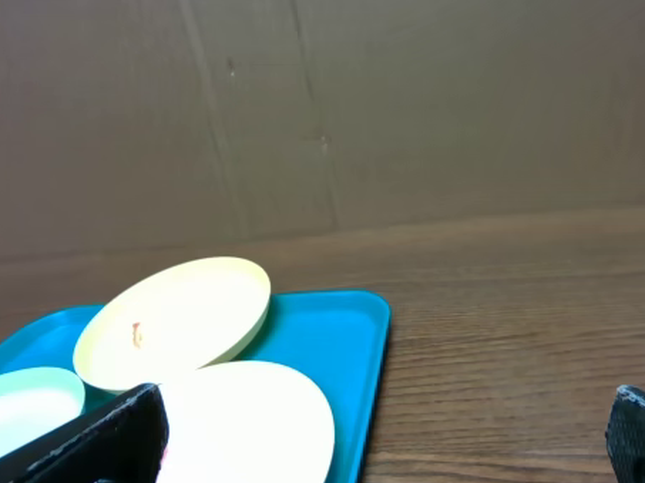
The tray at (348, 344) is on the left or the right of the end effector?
The answer is left.
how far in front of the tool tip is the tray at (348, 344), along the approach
Approx. 0.265 m.
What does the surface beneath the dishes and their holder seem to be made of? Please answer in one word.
Wood
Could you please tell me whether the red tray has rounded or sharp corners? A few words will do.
The tray is blue, with rounded corners.
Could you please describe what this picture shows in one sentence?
A blue tray holding a few pale dishes sits on a brown wood-grain surface, with dark gripper fingers visible at the bottom left and right edges.
